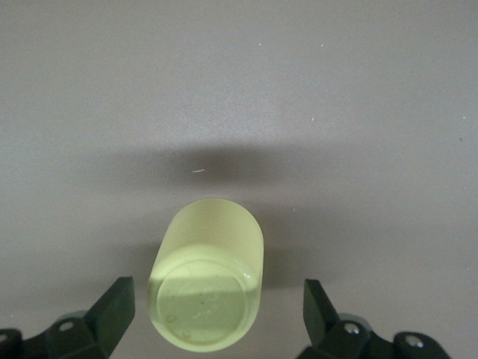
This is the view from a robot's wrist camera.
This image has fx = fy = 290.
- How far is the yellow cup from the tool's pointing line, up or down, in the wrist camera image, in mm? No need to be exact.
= up by 20
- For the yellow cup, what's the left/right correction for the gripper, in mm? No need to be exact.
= left by 5
